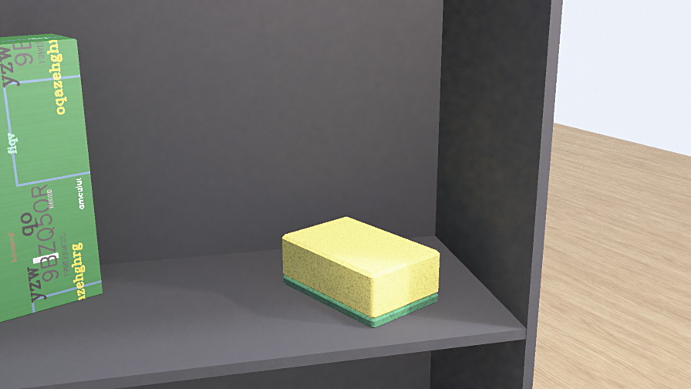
(1) Depth check: which is nearer the camera, pixel x=348, y=96 or pixel x=11, y=154?
a: pixel x=11, y=154 b: pixel x=348, y=96
Solution: a
(2) Is pixel x=341, y=350 nearer the camera than pixel x=271, y=1, or is it the reverse?
a: pixel x=341, y=350 b: pixel x=271, y=1
Solution: a
(3) Does the camera see pixel x=392, y=146 at a greater distance than the sponge at x=361, y=270?
a: No b: Yes
Solution: b
(4) Need depth of pixel x=133, y=334 from the camera.
a: 47.9 centimeters b: 97.7 centimeters c: 23.5 centimeters
Solution: a
